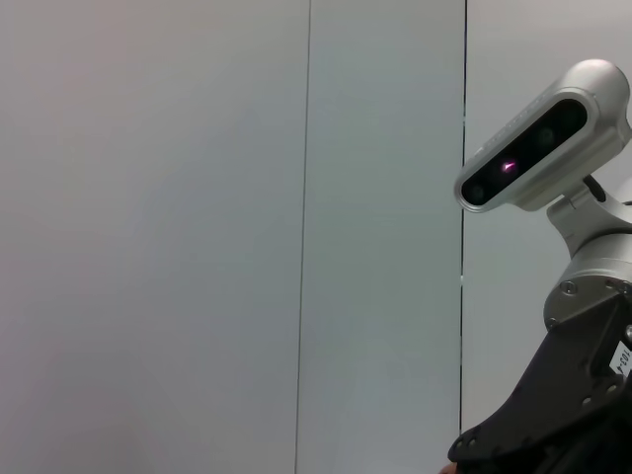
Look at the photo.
the surface at (106, 437) distance from the surface at (146, 298) = 9.7 centimetres
the plain grey panelled wall @ (198, 197) z distance from camera = 47.5 centimetres
distance from camera to the surface at (225, 436) = 49.0 centimetres
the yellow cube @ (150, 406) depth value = not visible
